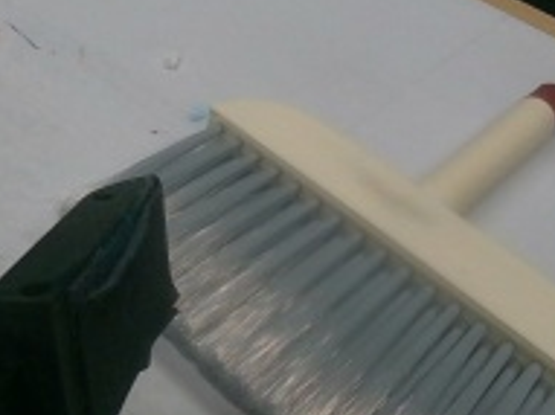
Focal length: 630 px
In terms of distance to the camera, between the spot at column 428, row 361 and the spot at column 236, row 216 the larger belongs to the spot at column 236, row 216.
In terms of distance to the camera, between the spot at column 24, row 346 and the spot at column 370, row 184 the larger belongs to the spot at column 370, row 184.
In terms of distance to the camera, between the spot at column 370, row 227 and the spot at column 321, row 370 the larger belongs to the spot at column 370, row 227.
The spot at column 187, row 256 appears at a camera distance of 0.191 m.
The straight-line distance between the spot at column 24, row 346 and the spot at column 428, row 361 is 0.132 m.
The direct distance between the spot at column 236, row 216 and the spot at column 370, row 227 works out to 0.043 m.
